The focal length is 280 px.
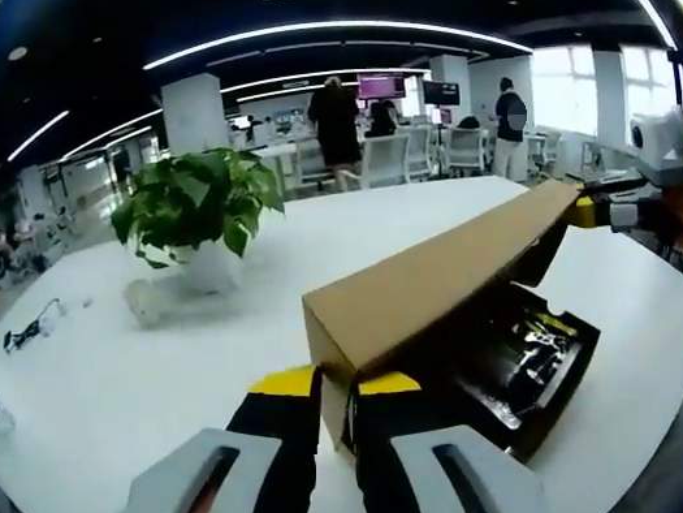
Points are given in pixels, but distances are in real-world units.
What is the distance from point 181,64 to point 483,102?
6.694 metres

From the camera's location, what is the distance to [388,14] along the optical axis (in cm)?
302.7

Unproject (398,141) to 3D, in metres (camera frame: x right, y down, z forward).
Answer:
(0.472, -0.936, 2.080)

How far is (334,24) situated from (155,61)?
2704 millimetres

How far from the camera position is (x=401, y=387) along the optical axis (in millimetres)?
91

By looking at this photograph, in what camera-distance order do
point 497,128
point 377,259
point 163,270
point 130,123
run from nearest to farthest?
1. point 377,259
2. point 163,270
3. point 497,128
4. point 130,123

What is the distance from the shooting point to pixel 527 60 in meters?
3.740

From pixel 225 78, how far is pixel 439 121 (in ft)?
15.111

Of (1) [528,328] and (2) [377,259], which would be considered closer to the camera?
(1) [528,328]

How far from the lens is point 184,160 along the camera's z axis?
39.7 cm

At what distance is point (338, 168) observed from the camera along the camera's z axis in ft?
8.653

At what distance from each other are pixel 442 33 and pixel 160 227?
19.764ft

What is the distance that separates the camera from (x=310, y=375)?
0.103 meters

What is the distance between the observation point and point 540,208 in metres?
0.180

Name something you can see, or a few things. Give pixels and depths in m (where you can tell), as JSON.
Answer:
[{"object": "potted plant", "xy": [190, 201], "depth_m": 0.370}, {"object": "white table", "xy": [93, 376]}, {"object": "shoe box", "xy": [557, 374]}]

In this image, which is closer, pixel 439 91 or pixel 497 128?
pixel 497 128

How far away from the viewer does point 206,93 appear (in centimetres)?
424.8

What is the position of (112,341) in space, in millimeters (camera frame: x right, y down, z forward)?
(-480, 187, 409)
